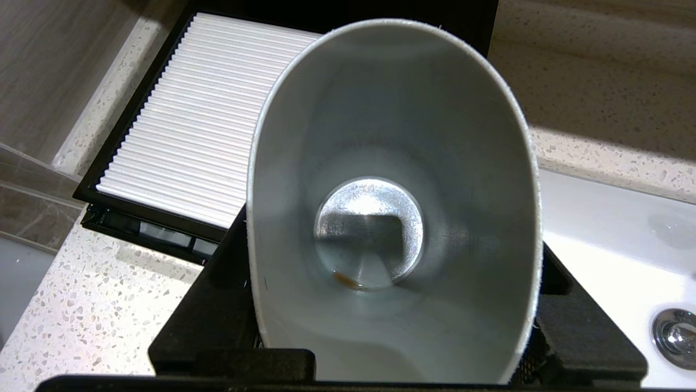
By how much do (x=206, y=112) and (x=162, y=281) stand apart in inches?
5.10

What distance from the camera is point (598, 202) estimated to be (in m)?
0.299

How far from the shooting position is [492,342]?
0.289 feet

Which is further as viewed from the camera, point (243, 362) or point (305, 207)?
point (305, 207)

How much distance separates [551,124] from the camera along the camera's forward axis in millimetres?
284

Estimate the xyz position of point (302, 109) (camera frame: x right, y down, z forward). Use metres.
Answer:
(-0.012, -0.025, 0.100)

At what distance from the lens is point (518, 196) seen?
88 mm

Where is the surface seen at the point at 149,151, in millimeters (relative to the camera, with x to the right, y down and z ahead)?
(-120, -29, 213)

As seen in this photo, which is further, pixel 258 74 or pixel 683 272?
pixel 683 272

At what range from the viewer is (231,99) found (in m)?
0.224

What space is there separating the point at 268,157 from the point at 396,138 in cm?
6.4

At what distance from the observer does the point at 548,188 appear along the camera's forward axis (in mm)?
303

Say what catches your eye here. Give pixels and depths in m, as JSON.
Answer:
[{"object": "cup", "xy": [392, 201], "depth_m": 0.166}]

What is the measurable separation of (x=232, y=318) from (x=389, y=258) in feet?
0.304

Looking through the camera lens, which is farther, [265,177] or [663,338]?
[663,338]

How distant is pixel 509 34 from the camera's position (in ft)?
0.984

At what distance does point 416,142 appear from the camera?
0.132 metres

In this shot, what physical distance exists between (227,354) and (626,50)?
359mm
